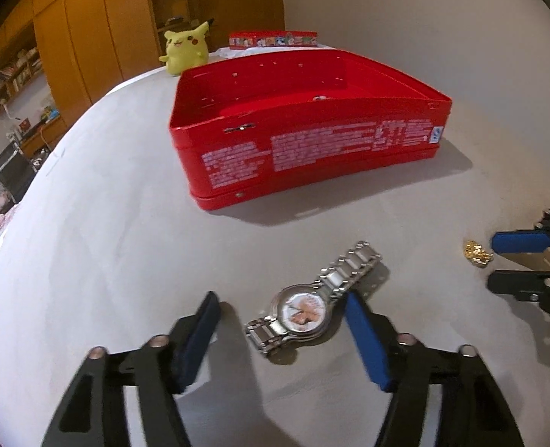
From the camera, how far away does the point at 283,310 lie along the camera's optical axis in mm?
110

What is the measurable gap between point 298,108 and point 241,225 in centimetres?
8.4

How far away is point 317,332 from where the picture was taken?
103mm

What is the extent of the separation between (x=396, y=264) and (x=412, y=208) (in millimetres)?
55

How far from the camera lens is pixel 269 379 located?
0.302ft

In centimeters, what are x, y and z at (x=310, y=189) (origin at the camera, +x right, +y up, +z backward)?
(2.6, 2.5, -17.1)

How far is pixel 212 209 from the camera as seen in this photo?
0.165 meters

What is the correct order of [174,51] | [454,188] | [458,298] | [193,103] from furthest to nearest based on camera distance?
[174,51] > [193,103] > [454,188] > [458,298]

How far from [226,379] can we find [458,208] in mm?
206

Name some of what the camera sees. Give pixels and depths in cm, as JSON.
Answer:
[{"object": "red tin box", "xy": [309, 143], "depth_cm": 14.9}, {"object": "yellow plush toy", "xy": [186, 46], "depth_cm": 46.2}, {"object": "silver wristwatch", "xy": [313, 302], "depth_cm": 11.1}, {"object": "flat red box", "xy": [273, 39], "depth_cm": 55.5}]

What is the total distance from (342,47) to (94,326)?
6.405 feet

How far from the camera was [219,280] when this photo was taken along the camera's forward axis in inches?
5.05

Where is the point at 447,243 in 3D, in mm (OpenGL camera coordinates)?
(121, -13, -131)

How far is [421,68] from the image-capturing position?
0.824 m

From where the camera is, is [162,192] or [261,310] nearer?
[261,310]

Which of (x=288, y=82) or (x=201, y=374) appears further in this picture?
(x=288, y=82)

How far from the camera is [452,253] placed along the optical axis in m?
0.125

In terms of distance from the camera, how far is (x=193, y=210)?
0.167 metres
